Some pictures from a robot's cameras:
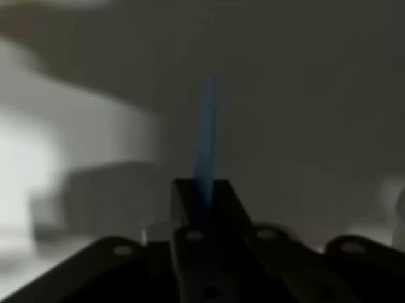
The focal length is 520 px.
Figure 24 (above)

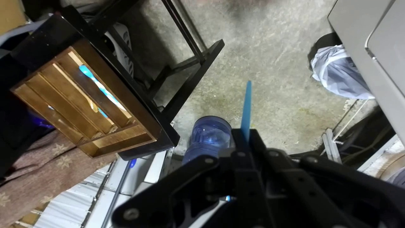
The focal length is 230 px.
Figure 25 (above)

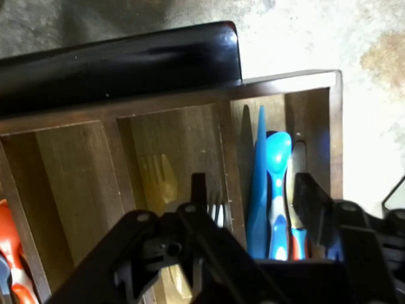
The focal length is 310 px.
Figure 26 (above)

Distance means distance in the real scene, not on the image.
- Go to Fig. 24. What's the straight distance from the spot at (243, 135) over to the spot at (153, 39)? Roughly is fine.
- about 6 cm
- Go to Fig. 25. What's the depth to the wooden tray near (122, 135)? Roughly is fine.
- about 72 cm
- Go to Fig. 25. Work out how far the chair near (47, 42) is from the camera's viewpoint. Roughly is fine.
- about 57 cm
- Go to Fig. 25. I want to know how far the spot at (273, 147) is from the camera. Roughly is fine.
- about 164 cm
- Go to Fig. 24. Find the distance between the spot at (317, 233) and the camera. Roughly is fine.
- about 25 cm
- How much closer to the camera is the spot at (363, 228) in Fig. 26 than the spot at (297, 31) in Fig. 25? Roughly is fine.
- 100 cm
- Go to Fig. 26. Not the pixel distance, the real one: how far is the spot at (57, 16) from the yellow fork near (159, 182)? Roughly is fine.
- about 81 cm
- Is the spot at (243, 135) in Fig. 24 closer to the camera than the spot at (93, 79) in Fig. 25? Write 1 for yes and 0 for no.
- 1
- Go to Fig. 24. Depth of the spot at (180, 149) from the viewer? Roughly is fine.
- about 21 cm
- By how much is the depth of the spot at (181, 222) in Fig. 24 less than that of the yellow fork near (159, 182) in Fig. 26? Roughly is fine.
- 9 cm
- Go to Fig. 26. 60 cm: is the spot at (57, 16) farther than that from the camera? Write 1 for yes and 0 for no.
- 1
